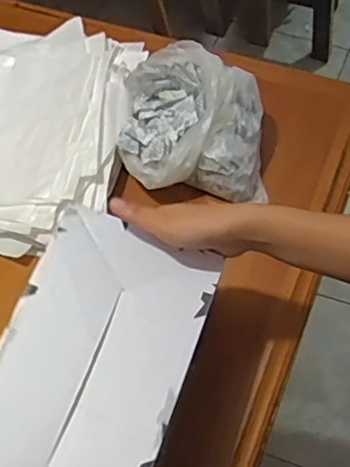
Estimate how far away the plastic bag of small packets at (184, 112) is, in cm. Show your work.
Endpoints: (194, 41), (194, 188)
Real span ≈ 17.6 cm
Apparent span = 188 - 41 = 147 px
Focal length ≈ 590 px
Distance from the camera = focal length × real span / apparent span = 590 × 17.6 / 147 = 70.6 cm
